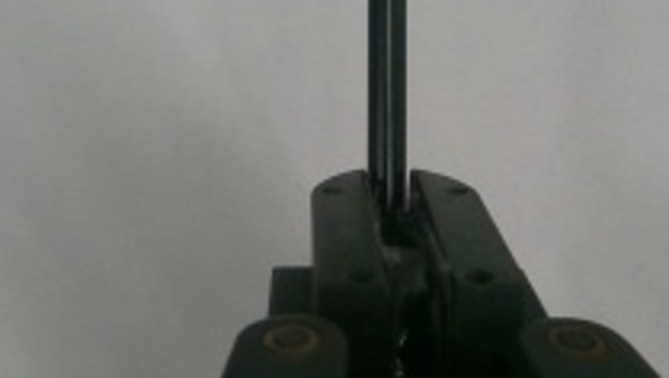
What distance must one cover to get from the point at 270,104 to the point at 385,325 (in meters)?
0.113

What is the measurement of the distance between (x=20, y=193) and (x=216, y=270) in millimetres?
58

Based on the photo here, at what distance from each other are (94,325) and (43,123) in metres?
0.056

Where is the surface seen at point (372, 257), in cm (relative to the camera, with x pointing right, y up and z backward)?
(0.5, -0.8, -8.5)

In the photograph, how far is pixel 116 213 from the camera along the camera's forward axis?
18.5 centimetres

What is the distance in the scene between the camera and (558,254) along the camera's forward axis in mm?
177

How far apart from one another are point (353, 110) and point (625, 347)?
4.63 inches

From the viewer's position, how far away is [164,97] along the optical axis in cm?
18.5

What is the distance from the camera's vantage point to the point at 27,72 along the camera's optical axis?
7.41 inches

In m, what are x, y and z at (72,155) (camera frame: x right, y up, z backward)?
(-0.071, 0.009, -0.186)

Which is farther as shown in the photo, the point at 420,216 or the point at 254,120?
the point at 254,120

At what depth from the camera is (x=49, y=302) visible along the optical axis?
186 millimetres

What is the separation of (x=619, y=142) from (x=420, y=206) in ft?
0.304

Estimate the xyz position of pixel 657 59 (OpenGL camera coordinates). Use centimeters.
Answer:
(8.1, 3.3, -17.6)

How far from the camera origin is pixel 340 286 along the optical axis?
7.9cm

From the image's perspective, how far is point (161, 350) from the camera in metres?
0.183

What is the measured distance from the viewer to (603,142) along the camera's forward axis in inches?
6.95

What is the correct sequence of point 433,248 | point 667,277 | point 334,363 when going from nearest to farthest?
point 334,363 → point 433,248 → point 667,277

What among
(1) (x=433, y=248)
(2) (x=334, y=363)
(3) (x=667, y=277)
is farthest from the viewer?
(3) (x=667, y=277)

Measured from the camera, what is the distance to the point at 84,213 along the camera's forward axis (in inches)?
7.31

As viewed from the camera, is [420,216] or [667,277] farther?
[667,277]

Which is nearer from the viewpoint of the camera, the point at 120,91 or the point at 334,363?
the point at 334,363

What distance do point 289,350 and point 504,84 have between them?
0.125m
